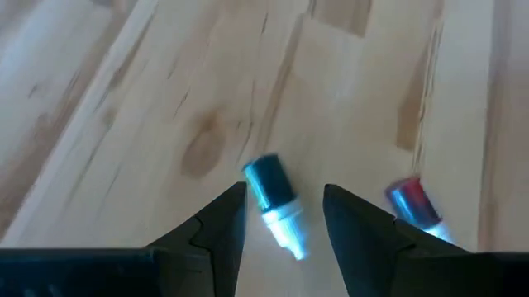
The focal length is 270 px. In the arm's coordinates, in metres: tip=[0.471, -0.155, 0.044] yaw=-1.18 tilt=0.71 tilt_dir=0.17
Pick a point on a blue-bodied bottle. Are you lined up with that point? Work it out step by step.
Blue-bodied bottle: pixel (273, 186)
Spot straight below the gripper: (281, 202)
Gap right in the picture ≈ -0.004 m
Gap up in the picture ≈ 0.007 m
Picture right, in the arm's axes = (cos(yaw), sin(yaw)) = (cos(-1.18), sin(-1.18)) = (0.381, -0.925)
Picture up, in the arm's axes = (-sin(yaw), cos(yaw)) = (0.925, 0.381)
Move = gap right × picture right + gap up × picture up = -0.004 × (0.381, -0.925) + 0.007 × (0.925, 0.381) = (0.005, 0.006) m
Target = tip + move = (0.471, -0.155) + (0.005, 0.006) = (0.476, -0.149) m
Length of the move = √(0.005² + 0.006²) = 0.008 m
Lined up (within 0.02 m)? 0.008 < 0.02, so yes
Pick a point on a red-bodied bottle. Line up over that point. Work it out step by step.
Red-bodied bottle: pixel (411, 200)
Spot straight below the gripper: (281, 202)
Gap right in the picture ≈ 0.066 m
Gap up in the picture ≈ 0.002 m
Picture right, in the arm's axes = (cos(yaw), sin(yaw)) = (cos(-1.18), sin(-1.18)) = (0.381, -0.925)
Picture up, in the arm's axes = (-sin(yaw), cos(yaw)) = (0.925, 0.381)
Move = gap right × picture right + gap up × picture up = 0.066 × (0.381, -0.925) + 0.002 × (0.925, 0.381) = (0.027, -0.060) m
Target = tip + move = (0.471, -0.155) + (0.027, -0.060) = (0.498, -0.215) m
Length of the move = √(0.027² + (-0.060)²) = 0.066 m
Already lined up (within 0.02 m)? 0.066 ≥ 0.02, so no
